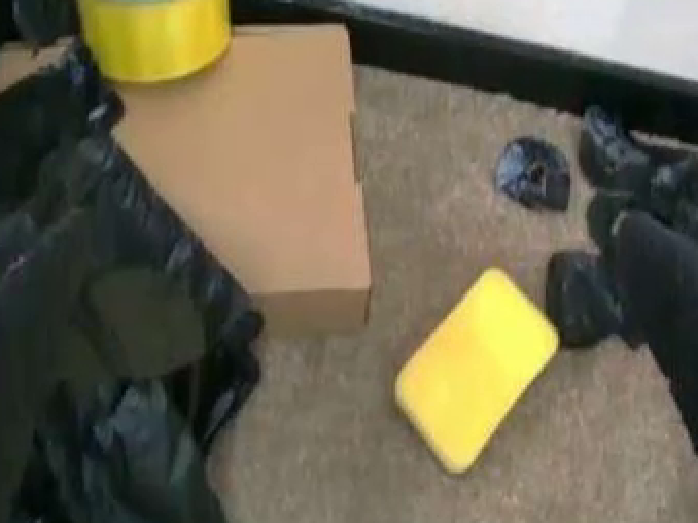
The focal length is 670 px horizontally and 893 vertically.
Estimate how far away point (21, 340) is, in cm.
9.8
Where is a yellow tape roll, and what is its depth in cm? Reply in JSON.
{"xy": [153, 3], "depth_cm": 49.2}
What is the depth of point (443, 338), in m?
0.48
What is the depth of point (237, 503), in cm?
46.6
